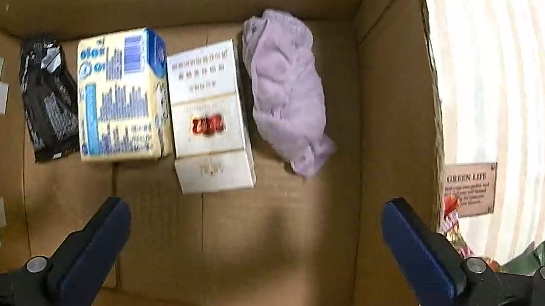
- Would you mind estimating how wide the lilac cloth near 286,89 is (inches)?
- Approx. 1.7 in
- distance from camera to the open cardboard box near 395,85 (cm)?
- Approx. 15.4 cm
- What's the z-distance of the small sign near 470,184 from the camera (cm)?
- Approx. 21.1 cm
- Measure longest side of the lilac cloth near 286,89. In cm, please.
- Approx. 11.6 cm
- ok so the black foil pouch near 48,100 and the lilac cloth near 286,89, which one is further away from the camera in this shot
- The black foil pouch
